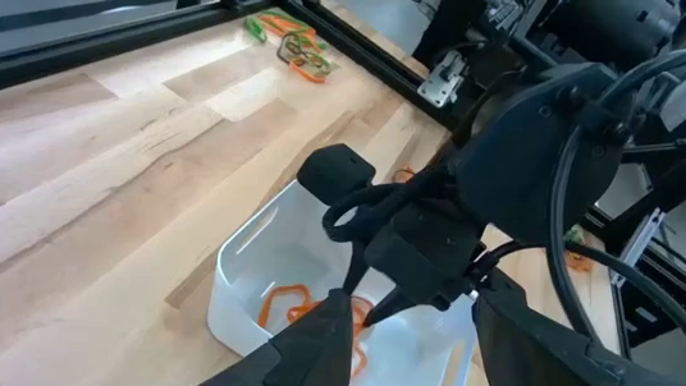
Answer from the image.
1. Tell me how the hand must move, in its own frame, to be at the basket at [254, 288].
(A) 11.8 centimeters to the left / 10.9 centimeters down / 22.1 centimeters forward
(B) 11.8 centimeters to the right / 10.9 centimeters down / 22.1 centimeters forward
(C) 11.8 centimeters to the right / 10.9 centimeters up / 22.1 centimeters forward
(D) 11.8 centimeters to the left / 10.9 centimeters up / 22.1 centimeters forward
(A) 11.8 centimeters to the left / 10.9 centimeters down / 22.1 centimeters forward
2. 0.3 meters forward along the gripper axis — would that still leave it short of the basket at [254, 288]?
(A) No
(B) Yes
(A) No
